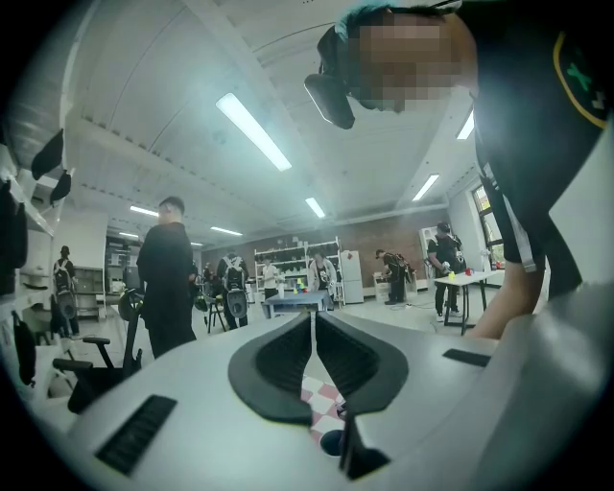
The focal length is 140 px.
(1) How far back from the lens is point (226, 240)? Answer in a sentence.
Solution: I'd say 5.36 metres.
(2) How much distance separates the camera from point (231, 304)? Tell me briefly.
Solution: 1.93 metres, roughly.
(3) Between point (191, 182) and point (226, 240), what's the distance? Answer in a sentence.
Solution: It comes to 3.48 metres.
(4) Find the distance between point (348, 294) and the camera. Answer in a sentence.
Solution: The camera is 4.00 metres from point (348, 294).
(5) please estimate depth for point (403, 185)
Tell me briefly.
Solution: Estimated at 2.99 metres.
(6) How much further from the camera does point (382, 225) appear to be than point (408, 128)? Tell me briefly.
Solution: Around 2.68 metres, I think.
